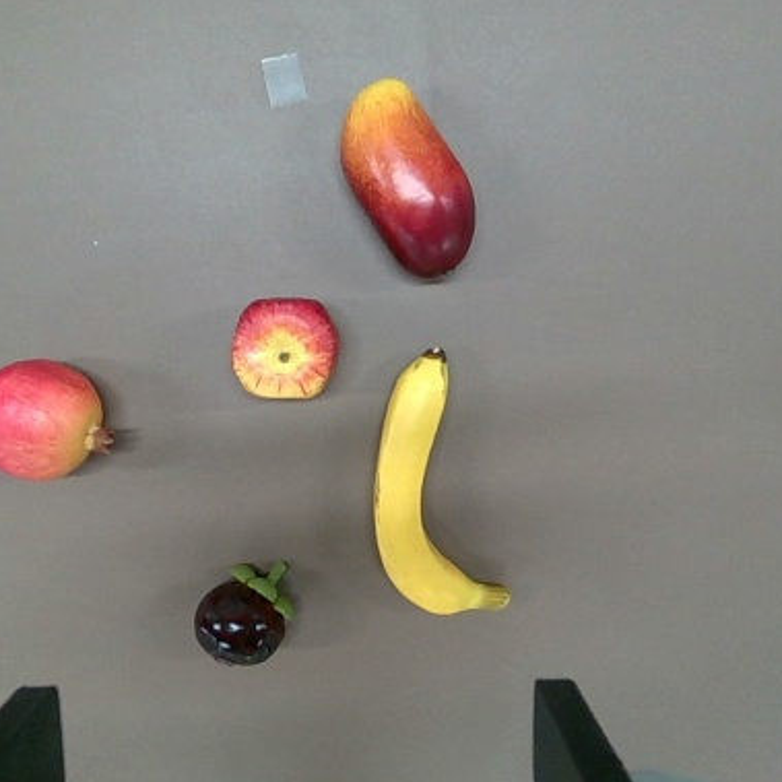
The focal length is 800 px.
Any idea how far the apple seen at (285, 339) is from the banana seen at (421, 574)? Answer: 18.6cm
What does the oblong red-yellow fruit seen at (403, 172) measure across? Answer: 6.2cm
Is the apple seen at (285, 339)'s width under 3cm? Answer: no
